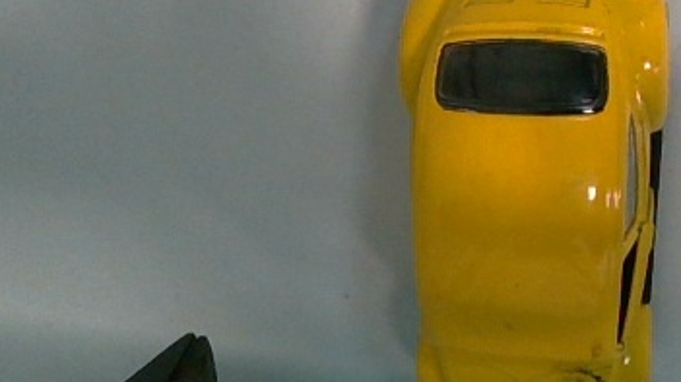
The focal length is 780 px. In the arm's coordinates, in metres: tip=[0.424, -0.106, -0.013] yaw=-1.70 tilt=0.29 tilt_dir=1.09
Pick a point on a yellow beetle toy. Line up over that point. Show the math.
Yellow beetle toy: at (540, 189)
Going straight down, the gripper lands at: (531, 278)
Offset right in the image ≈ 0.000 m
Offset up in the image ≈ 0.015 m
Image right, in the arm's axes = (cos(yaw), sin(yaw)) = (cos(-1.70), sin(-1.70)) = (-0.129, -0.992)
Image up, in the arm's axes = (-sin(yaw), cos(yaw)) = (0.992, -0.129)
Move = offset right * image right + offset up * image up = 0.000 * (-0.129, -0.992) + 0.015 * (0.992, -0.129) = (0.015, -0.002) m
Goal = tip + move = (0.424, -0.106) + (0.015, -0.002) = (0.439, -0.108) m
Length of the move = sqrt(0.015^2 + (-0.002)^2) = 0.015 m
Lined up to begin with (within 0.02 m)? 0.015 < 0.02, so yes
